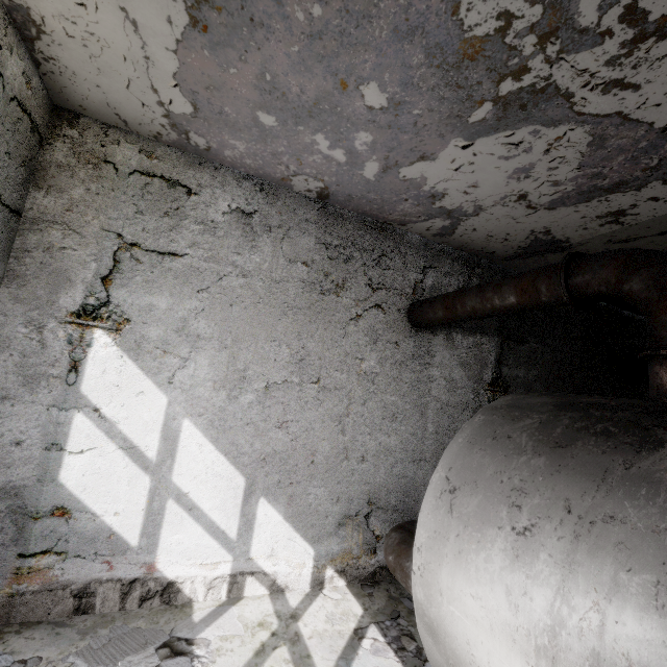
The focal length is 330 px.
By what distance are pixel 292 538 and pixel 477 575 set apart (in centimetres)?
380

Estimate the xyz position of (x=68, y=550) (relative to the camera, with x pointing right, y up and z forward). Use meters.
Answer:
(-3.55, -2.91, 4.46)

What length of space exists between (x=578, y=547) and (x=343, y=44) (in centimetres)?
480

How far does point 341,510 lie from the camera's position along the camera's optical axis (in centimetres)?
604

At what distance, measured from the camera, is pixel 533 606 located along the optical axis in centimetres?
229

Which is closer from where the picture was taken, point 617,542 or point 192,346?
point 617,542

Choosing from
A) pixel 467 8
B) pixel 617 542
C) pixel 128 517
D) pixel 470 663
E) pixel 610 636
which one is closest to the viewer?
pixel 610 636

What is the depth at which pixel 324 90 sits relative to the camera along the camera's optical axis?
3.98m

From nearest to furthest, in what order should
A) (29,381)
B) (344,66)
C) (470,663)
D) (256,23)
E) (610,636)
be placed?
(610,636) → (470,663) → (256,23) → (344,66) → (29,381)

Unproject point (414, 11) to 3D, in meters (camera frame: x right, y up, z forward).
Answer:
(0.74, 2.93, 3.04)

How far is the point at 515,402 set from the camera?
379 centimetres

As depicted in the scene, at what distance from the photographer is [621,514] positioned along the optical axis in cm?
216

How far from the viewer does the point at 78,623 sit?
4316 millimetres

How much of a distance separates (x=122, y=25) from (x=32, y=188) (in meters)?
2.55

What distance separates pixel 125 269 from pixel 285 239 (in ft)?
8.47

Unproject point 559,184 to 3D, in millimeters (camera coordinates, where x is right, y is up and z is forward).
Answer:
(3430, 2258, 5070)

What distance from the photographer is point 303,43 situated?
346cm

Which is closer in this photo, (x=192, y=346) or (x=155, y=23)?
(x=155, y=23)

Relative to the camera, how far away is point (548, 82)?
353cm

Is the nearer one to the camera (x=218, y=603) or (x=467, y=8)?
(x=467, y=8)

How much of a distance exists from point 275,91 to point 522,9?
2.64m

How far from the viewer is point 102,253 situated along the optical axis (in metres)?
4.90

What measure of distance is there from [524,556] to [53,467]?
5.54m
